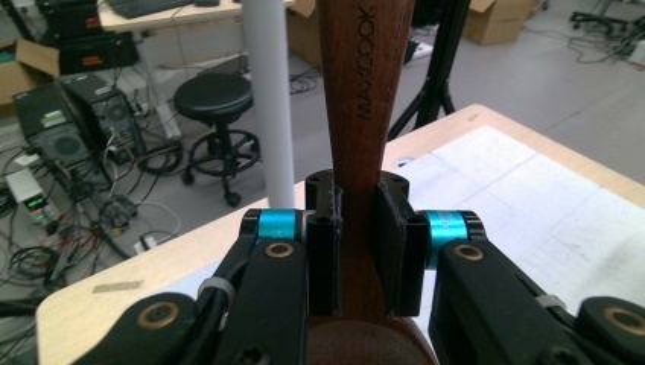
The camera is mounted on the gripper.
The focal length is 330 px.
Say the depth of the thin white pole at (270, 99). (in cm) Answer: 18.5 cm
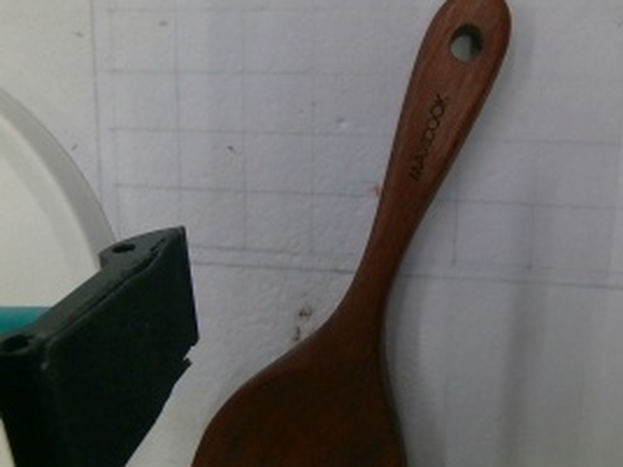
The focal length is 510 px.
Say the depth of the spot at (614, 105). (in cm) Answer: 13.9 cm
